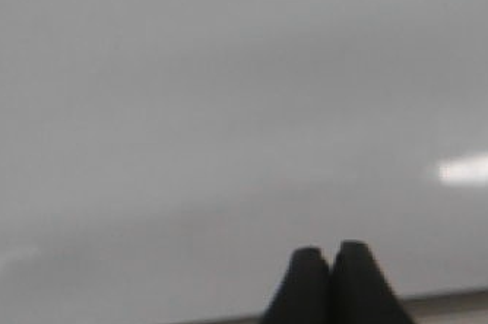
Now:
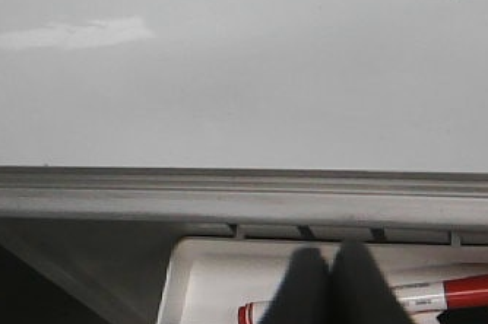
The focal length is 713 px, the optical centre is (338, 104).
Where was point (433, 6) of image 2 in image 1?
[259, 152]
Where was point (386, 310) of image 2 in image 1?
on the gripper
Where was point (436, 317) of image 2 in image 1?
out of view
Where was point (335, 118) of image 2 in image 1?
[180, 267]
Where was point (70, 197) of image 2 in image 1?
out of view
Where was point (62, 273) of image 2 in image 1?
out of view
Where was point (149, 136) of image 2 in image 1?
out of view
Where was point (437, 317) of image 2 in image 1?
out of view
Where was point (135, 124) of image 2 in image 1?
out of view
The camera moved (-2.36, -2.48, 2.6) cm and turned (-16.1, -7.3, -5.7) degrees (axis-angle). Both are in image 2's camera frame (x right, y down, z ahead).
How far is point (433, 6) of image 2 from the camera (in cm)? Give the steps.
Same point in image 1: (259, 152)
Lens distortion: small
Corrected for the turn = (259, 152) rotated by (16.1, 7.3, 5.7) degrees = (356, -54)
Disparity in x = 356 − 433 = -77 px
Pixels from centre = 356 − 338 = 18 px
Depth = (focal length × move right − pixels from centre × move ahead) / disparity = (713 × (-2.36) − 18 × 2.6) / (-77) = (-1682.68 − 46.8) / (-77) = -1729.48 / (-77) = 22.5 cm
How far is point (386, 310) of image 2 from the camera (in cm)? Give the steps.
Same point in image 1: it moves with the camera, so can't triangulate
Depth ≈ 9.0 cm
